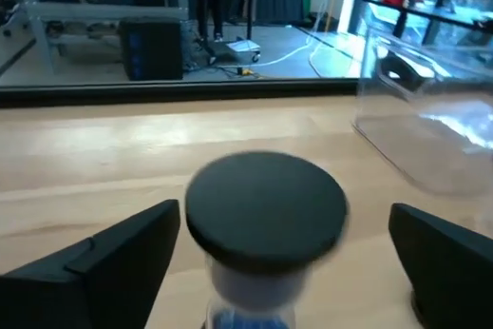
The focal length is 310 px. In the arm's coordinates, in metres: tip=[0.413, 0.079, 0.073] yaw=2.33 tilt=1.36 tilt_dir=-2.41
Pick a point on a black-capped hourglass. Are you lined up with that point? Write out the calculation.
Black-capped hourglass: at (266, 210)
Where the gripper would land if lowered straight down: (283, 214)
Error right in the picture ≈ -0.009 m
Error up in the picture ≈ -0.019 m
Picture right, in the arm's axes = (cos(yaw), sin(yaw)) = (cos(2.33), sin(2.33)) = (-0.688, 0.725)
Picture up, in the arm's axes = (-sin(yaw), cos(yaw)) = (-0.725, -0.688)
Move = error right × picture right + error up × picture up = -0.009 × (-0.688, 0.725) + (-0.019) × (-0.725, -0.688) = (0.020, 0.007) m
Goal = tip + move = (0.413, 0.079) + (0.020, 0.007) = (0.433, 0.086) m
Length of the move = √(0.020² + 0.007²) = 0.021 m
Lined up (within 0.02 m)? 0.021 ≥ 0.02, so no
